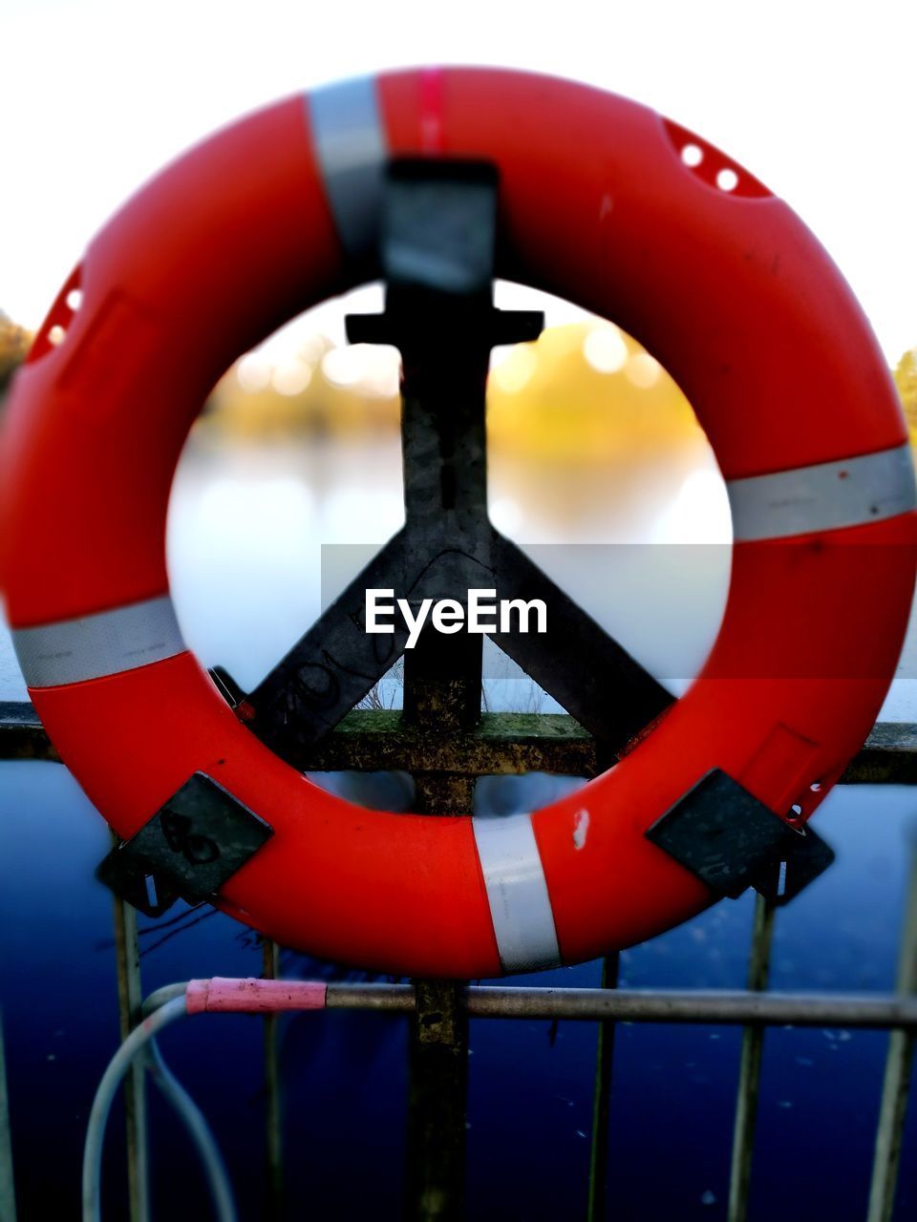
[request] Based on this photo, what's the distance between the white stripe on life buoy at (350,160) and the metal bracket at (446,490), in millimetres? Use a full sentence.
[reply] The segment joining the white stripe on life buoy at (350,160) and the metal bracket at (446,490) has a length of 278 mm.
[request] Which of the pink tape and the metal clamp at (738,842) is the camera farther from? Use a full sentence.
[reply] Of the two, the pink tape and the metal clamp at (738,842), the farther is the pink tape.
[request] which one is more distant the metal bracket at (446,490) or the white stripe on life buoy at (350,160)
Use a full sentence.
[reply] Of the metal bracket at (446,490) and the white stripe on life buoy at (350,160), the camera is farther from the metal bracket.
[request] For this image, determine the depth of the spot at (438,601). (in millimetres) Use a full sentence.
[reply] The distance between the lens and the spot at (438,601) is 885 mm.
[request] Tell me which of the spot at (538,95) and the spot at (541,642) is more distant from the lens. Use a full sentence.
[reply] Comparing the spot at (541,642) and the spot at (538,95), the more distant object is the spot at (541,642).
[request] How far off is the spot at (782,383) from whoever took this picture, in millimetres? Use a full sentence.
[reply] The scene depth at the spot at (782,383) is 746 mm.
[request] I'd like to know the distance between the spot at (538,95) and the pink tape at (253,995). (in millimetres) Use a full sentence.
[reply] The distance from the spot at (538,95) to the pink tape at (253,995) is 799 mm.
